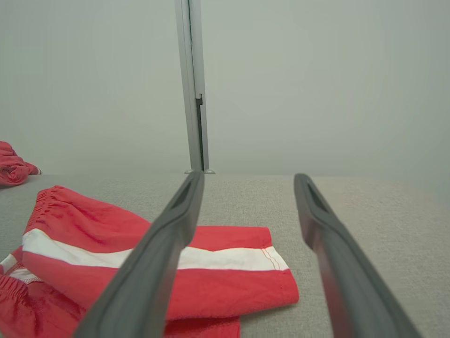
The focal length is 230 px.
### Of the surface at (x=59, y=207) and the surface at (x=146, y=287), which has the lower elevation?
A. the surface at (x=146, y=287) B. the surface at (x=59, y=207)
B

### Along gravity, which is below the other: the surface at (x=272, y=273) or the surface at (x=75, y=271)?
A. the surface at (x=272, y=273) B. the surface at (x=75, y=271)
A

